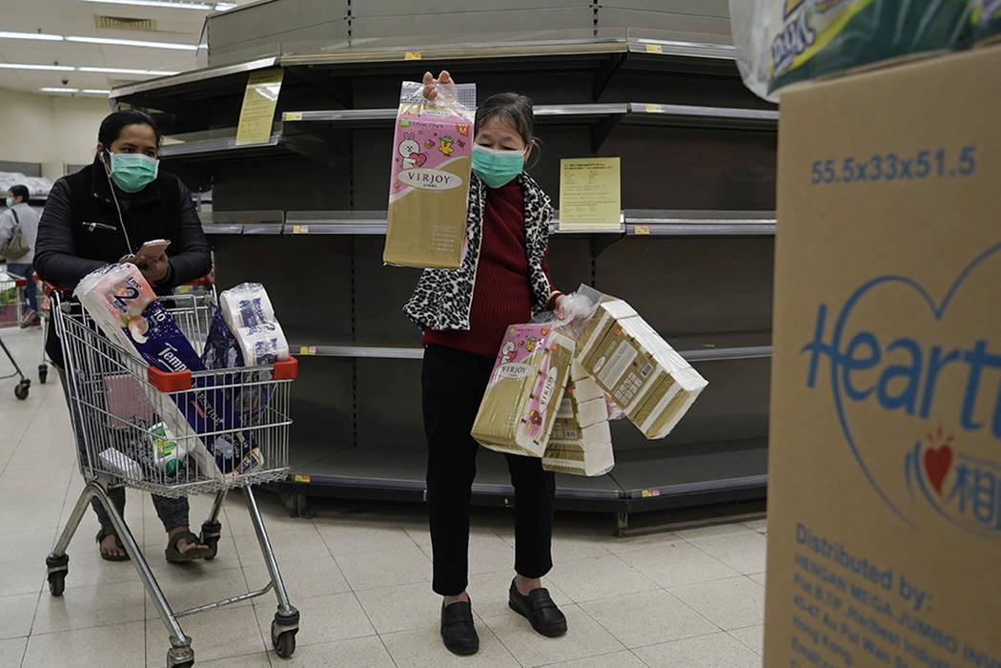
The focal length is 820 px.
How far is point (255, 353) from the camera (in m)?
2.066
